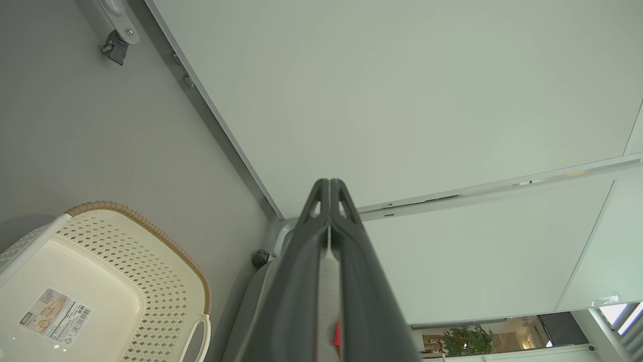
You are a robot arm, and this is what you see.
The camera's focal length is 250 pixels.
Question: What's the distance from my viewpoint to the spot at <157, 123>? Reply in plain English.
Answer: The camera is 0.602 meters from the spot at <157, 123>.

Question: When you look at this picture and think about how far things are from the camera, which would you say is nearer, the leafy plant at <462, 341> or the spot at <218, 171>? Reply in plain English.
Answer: The nearer one is the spot at <218, 171>.

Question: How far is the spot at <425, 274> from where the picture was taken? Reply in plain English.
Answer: Depth: 1.139 meters.

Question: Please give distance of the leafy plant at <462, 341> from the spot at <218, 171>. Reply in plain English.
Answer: About 5.273 meters, straight-line.

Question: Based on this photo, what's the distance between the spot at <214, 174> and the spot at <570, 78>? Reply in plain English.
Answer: They're about 0.996 meters apart.

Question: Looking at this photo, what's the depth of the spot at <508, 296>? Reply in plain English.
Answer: Approximately 1.197 meters.

